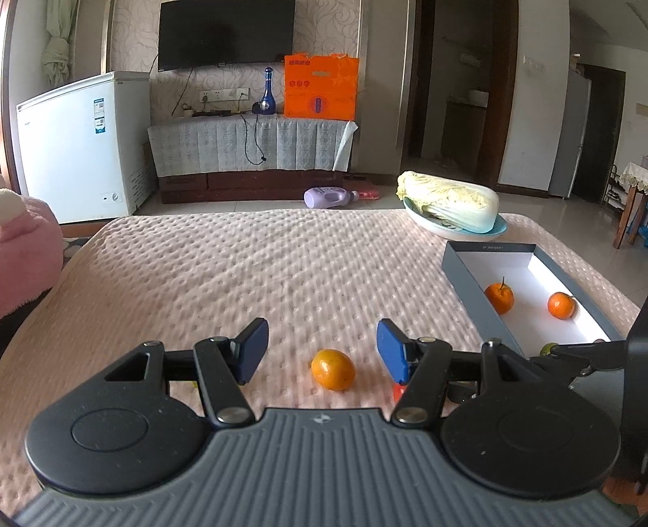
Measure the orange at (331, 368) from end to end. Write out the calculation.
True size ≈ 3.8 cm
Opposite edges: (313, 357), (353, 381)
Size in pixels = √((353 − 313)² + (381 − 357)²) = 47 px
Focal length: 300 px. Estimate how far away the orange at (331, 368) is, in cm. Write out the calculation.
Distance = focal length × true size / size in pixels = 300 × 3.8 / 47 = 24.3 cm
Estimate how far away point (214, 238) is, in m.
0.45
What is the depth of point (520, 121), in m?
2.14
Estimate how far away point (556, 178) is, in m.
2.54
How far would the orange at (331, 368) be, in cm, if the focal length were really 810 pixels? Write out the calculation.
Distance = focal length × true size / size in pixels = 810 × 3.8 / 47 = 65.5 cm
